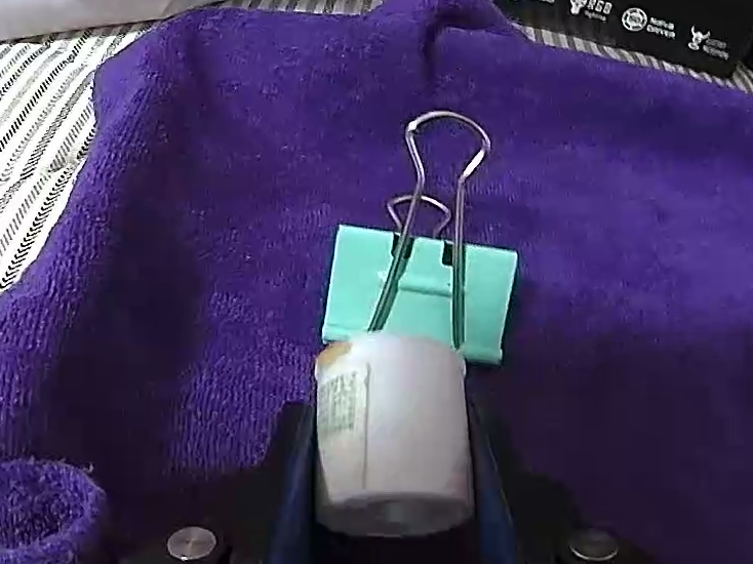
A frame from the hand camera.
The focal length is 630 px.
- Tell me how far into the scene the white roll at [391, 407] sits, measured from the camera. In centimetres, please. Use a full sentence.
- The camera sees the white roll at [391, 407] at a depth of 10.4 centimetres.
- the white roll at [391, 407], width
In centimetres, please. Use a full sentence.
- The physical width of the white roll at [391, 407] comes out to 2.6 centimetres.
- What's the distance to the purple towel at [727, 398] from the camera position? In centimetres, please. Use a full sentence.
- Seen from the camera, the purple towel at [727, 398] lies at a depth of 14.7 centimetres.
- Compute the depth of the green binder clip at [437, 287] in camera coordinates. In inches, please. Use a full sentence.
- Seen from the camera, the green binder clip at [437, 287] lies at a depth of 5.4 inches.
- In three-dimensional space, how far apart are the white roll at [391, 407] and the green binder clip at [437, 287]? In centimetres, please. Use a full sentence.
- The green binder clip at [437, 287] lies at a distance from the white roll at [391, 407] of about 3.9 centimetres.
